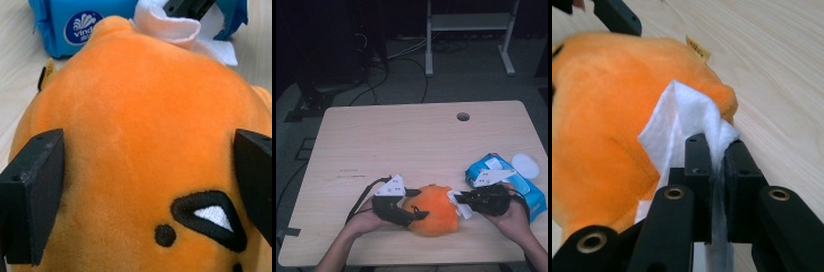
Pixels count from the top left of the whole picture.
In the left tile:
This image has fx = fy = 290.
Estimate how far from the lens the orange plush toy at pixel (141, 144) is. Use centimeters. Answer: 8.5 centimeters
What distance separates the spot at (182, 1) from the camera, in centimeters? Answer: 14.6 centimeters
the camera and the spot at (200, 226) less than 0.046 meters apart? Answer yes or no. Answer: no
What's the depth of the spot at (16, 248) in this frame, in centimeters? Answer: 6.4 centimeters
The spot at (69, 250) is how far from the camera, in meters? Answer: 0.082 meters
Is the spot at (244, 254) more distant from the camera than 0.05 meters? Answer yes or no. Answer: yes
